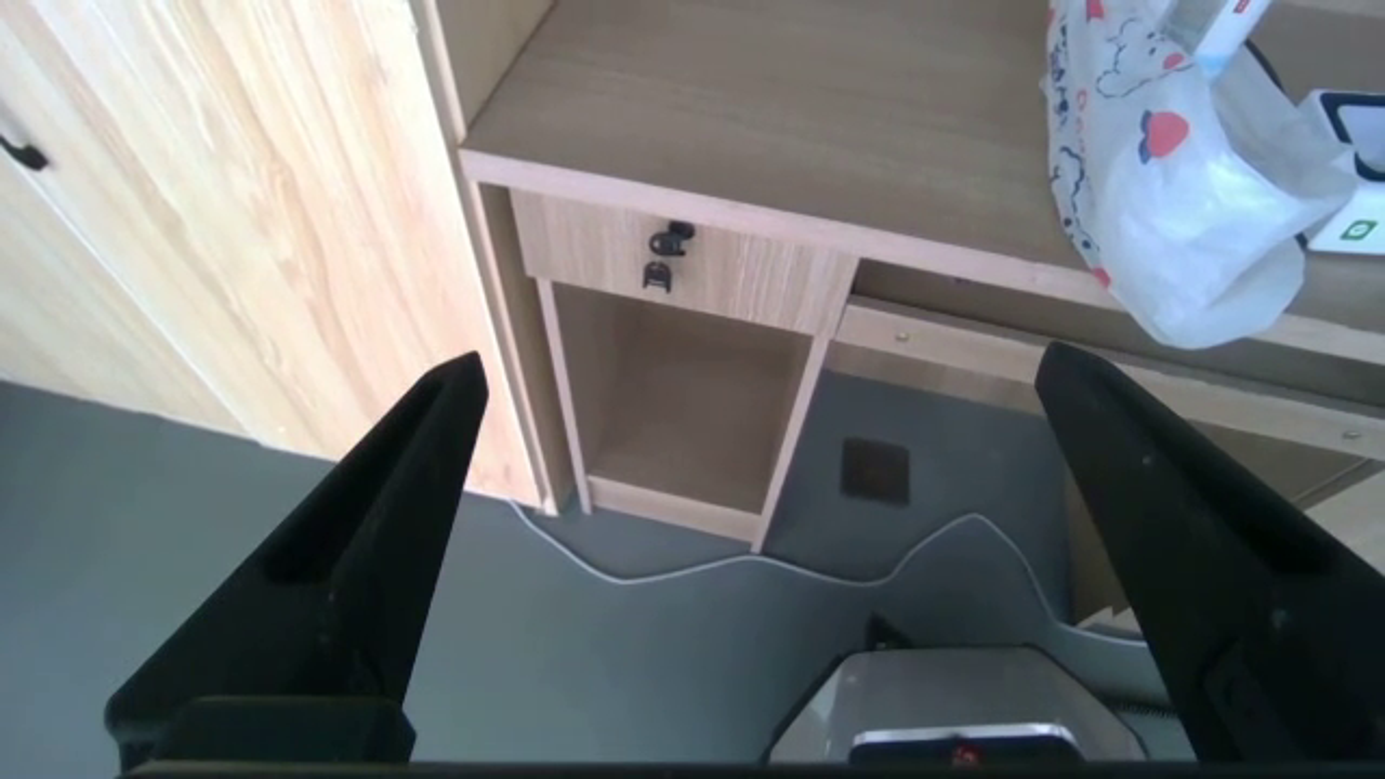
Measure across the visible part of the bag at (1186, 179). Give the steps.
Physical span ≈ 24.9 cm
Opposite edges: (1047, 37), (1295, 291)
Span in the image = √((1295 − 1047)² + (291 − 37)²) = 355 px
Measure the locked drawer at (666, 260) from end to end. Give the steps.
Physical span ≈ 27.6 cm
Opposite edges: (521, 231), (845, 297)
Span in the image = √((845 − 521)² + (297 − 231)²) = 331 px
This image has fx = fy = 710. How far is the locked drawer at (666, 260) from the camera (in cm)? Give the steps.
Depth = focal length × physical span / span in the image = 710 × 27.6 / 331 = 59.2 cm
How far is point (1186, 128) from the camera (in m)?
0.40
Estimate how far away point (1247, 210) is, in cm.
38.8
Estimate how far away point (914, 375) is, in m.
1.25
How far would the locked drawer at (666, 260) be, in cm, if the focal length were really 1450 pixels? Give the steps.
Depth = focal length × physical span / span in the image = 1450 × 27.6 / 331 = 120.9 cm
